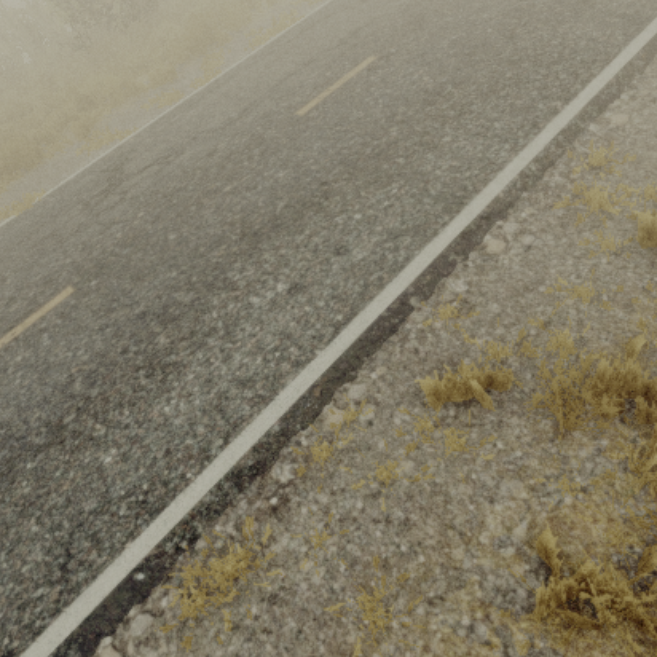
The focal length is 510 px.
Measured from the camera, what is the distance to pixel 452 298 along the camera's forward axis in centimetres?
475

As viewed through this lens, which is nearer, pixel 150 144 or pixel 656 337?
pixel 656 337

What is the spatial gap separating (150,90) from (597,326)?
11171mm

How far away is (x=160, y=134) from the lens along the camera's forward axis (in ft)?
29.6

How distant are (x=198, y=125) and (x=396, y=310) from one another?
19.4ft

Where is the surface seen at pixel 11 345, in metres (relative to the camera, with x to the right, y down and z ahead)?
(-3.75, 0.18, 6.06)

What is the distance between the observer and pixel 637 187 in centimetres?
494

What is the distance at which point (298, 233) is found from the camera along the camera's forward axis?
5775 mm

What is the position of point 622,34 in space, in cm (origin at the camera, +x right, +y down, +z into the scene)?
(383, -384, 645)

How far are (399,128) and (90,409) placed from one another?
194 inches

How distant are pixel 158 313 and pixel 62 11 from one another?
1337cm

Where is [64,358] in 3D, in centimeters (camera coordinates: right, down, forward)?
(-289, 31, 561)

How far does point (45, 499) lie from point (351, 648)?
2909 millimetres

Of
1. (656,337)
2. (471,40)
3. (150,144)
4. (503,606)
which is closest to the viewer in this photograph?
(503,606)

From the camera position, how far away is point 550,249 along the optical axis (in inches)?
188

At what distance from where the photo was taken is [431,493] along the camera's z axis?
3.71m

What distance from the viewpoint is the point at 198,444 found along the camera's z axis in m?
4.42

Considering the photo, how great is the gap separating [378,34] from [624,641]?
9.04 metres

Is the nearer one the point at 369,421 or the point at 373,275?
the point at 369,421

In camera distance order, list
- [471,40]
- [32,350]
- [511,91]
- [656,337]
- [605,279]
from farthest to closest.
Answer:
[471,40]
[511,91]
[32,350]
[605,279]
[656,337]

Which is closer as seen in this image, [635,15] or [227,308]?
[227,308]

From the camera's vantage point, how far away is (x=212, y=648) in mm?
3532

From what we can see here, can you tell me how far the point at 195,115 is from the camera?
9067 millimetres
